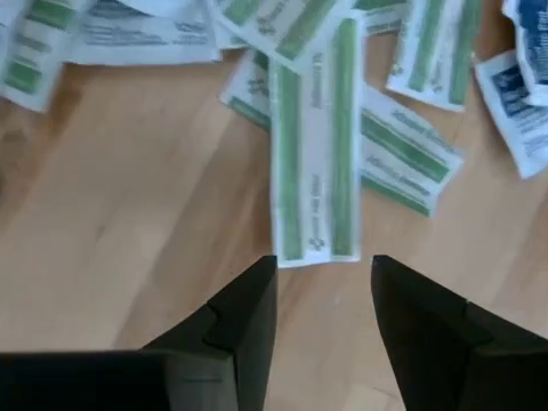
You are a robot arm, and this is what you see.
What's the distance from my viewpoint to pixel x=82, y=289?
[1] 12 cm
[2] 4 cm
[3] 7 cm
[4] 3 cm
1
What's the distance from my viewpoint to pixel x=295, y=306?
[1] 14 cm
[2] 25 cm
1
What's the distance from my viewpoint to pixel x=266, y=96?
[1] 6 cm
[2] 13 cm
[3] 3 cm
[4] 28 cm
2
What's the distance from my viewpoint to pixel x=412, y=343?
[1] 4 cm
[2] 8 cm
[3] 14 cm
2
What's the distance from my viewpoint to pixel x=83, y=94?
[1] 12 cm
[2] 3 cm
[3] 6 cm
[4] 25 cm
1
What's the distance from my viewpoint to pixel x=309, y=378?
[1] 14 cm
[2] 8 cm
1
